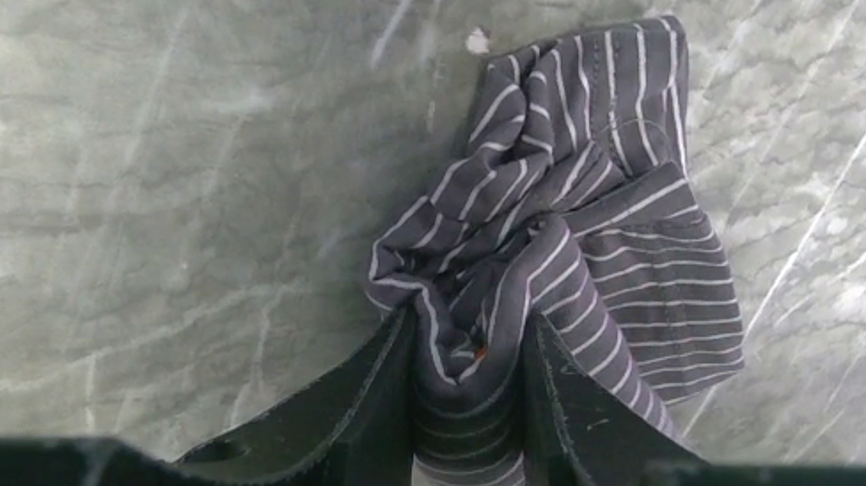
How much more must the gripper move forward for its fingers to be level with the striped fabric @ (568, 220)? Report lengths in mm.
Estimated 31 mm.
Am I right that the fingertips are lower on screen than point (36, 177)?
Yes.
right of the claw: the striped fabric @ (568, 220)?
Yes
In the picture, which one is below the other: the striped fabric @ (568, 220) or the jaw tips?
The jaw tips appear below the striped fabric @ (568, 220) in the picture.
